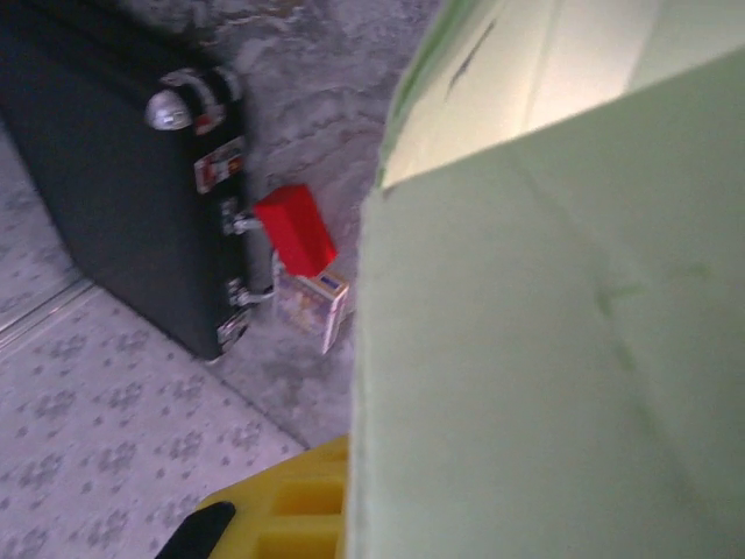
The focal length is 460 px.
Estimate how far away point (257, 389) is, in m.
0.626
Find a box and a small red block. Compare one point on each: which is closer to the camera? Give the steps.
Box: at (309, 303), depth ≈ 37.5 cm
Small red block: at (288, 214), depth ≈ 30.3 cm
Compare the depths: 30.3 < 37.5
Answer: small red block
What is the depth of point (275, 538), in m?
0.059
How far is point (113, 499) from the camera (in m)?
0.593
